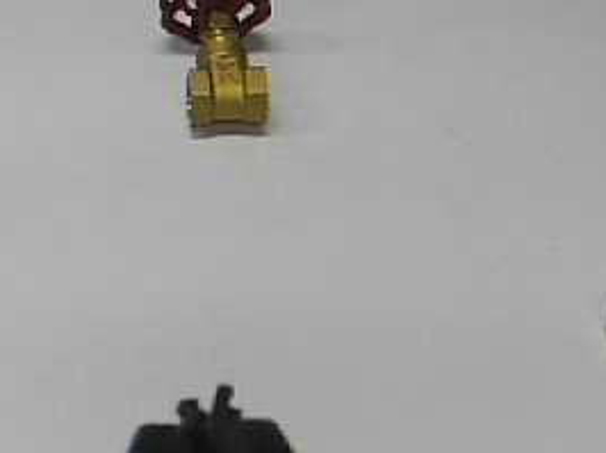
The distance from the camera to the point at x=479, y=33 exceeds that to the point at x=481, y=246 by 10.1 cm.
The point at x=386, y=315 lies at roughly 42.5 cm from the camera.
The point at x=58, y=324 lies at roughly 40.5 cm from the camera.
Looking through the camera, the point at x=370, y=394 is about 39.8 cm away.
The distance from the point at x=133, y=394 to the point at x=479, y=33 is 26.9 cm.
